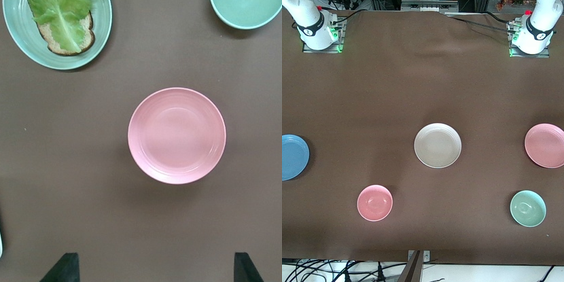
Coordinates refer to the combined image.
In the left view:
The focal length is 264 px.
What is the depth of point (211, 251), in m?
0.626
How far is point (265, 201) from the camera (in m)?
0.592
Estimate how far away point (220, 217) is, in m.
0.603
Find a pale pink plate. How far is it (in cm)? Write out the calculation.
Pixel: (176, 135)
Edge pixels: (128, 136), (225, 136)
Span in the image = 225 − 128 = 97 px
Actual span ≈ 19.7 cm
Distance = focal length × actual span / span in the image = 264 × 19.7 / 97 = 53.6 cm
